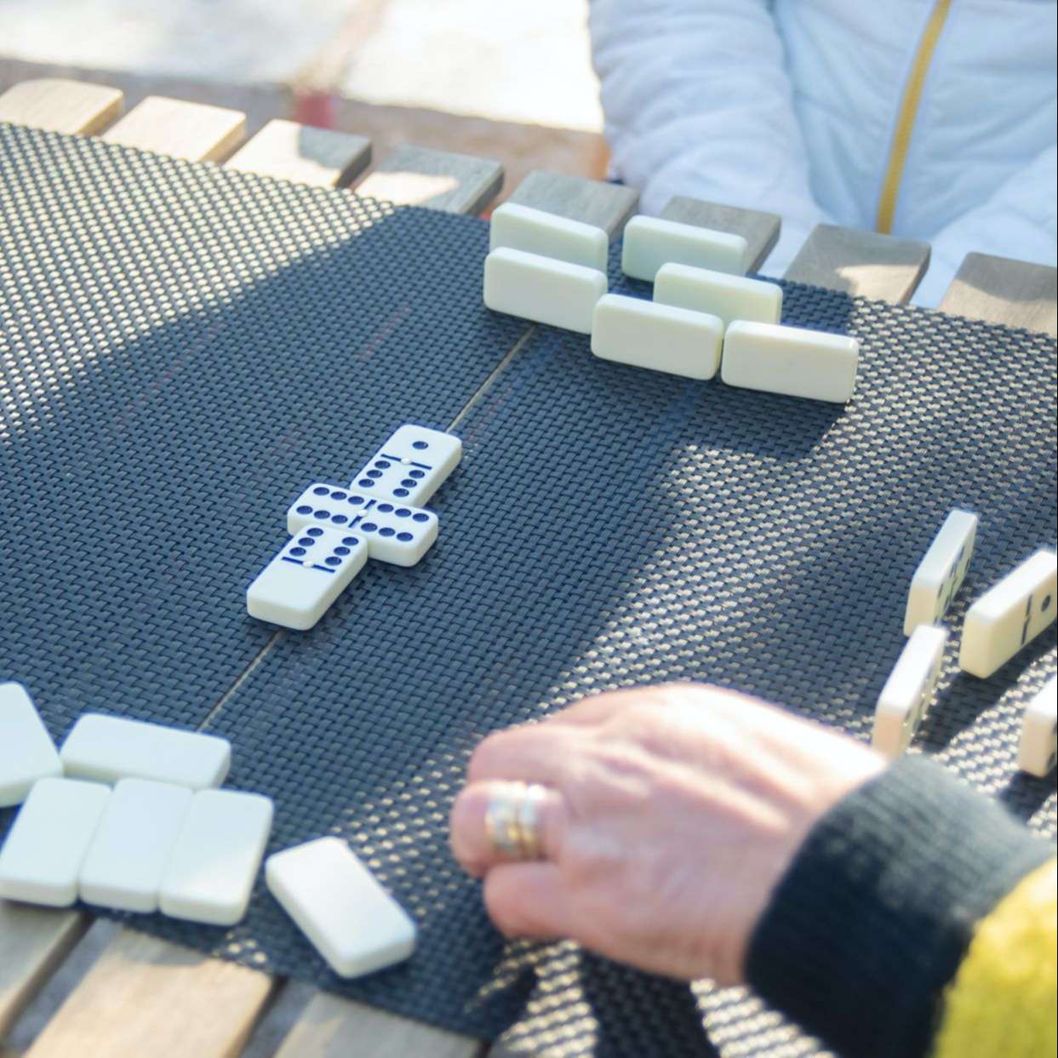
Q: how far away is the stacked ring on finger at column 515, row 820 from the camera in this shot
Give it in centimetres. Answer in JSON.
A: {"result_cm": 63.5}
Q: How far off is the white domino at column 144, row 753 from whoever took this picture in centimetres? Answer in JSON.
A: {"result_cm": 67.9}
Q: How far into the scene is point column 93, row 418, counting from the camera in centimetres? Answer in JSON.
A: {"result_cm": 81.6}
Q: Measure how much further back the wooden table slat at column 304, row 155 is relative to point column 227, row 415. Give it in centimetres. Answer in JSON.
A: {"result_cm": 19.4}
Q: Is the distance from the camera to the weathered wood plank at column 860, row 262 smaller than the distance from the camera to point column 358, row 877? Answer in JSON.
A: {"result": false}
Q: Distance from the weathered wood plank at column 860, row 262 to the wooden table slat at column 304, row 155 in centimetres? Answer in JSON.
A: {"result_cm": 24.7}
